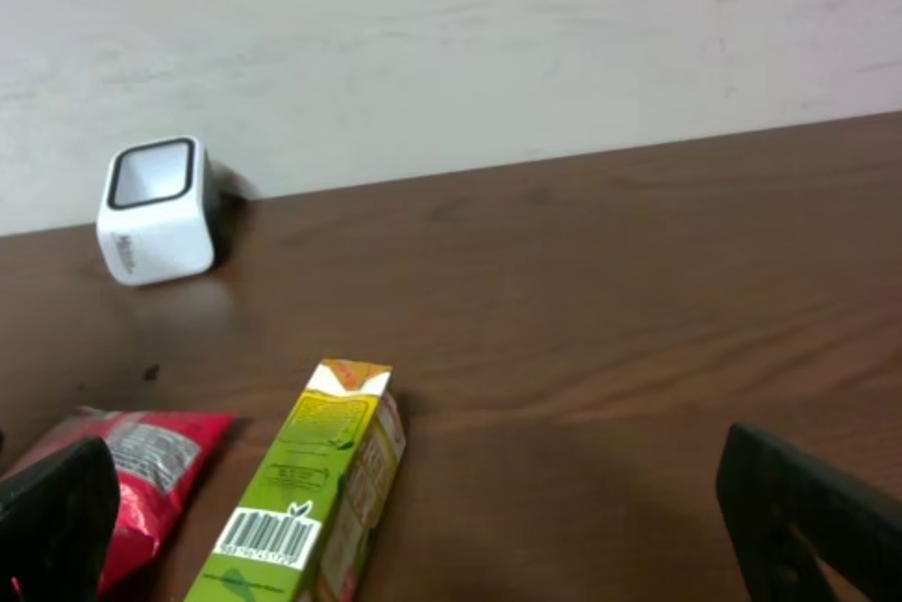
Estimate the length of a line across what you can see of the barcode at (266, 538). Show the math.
Physical size ~ 1.8 cm
Edges: (262, 560), (272, 511)
Size in the image = sqrt((272 - 262)**2 + (560 - 511)**2) = 50 px
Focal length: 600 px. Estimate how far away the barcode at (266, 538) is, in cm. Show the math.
Depth = focal length * physical size / size in the image = 600 * 1.8 / 50 = 21.6 cm
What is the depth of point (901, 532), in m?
0.06
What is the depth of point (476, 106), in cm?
58.1
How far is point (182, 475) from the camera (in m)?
0.29
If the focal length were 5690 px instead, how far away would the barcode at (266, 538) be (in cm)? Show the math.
Depth = focal length * physical size / size in the image = 5690 * 1.8 / 50 = 204.8 cm
